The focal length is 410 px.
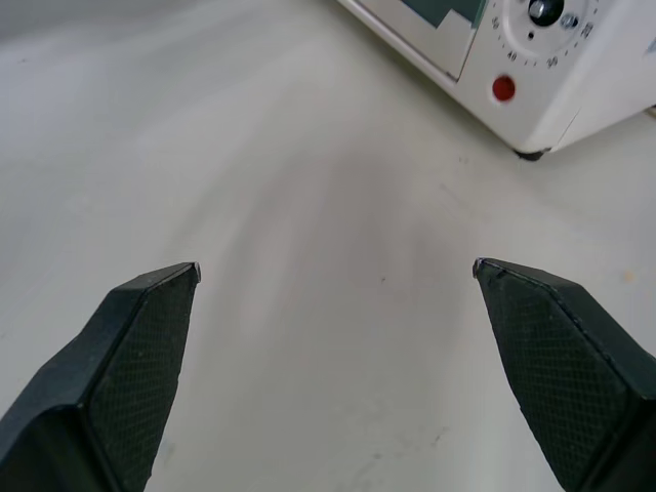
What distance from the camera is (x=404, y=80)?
0.862 feet

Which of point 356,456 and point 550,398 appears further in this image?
point 356,456

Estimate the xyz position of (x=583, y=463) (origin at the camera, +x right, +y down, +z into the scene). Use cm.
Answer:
(4.1, 3.4, 6.3)

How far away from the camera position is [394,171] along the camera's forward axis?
21.6 cm

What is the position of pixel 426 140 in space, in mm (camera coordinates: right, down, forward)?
(59, -60, 231)

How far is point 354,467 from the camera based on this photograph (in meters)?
0.126

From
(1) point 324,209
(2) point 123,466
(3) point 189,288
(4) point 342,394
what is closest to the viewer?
(2) point 123,466

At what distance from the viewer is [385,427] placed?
13.2cm

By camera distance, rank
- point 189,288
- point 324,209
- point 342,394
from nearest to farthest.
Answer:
point 189,288 → point 342,394 → point 324,209

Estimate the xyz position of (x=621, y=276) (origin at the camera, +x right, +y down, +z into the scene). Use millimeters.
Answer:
(141, 15, 189)

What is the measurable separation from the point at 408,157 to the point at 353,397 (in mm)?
137

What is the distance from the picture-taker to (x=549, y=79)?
0.568ft

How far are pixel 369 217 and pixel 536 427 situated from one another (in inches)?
5.14

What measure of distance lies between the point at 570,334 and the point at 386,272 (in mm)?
112

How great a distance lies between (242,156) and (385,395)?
139mm

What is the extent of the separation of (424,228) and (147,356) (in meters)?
0.150

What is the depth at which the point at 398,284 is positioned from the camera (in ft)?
0.564

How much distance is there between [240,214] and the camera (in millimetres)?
190

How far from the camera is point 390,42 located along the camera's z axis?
9.30 inches

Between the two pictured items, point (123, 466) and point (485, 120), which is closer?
point (123, 466)

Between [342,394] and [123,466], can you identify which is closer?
[123,466]

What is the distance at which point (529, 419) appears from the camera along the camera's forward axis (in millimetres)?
78
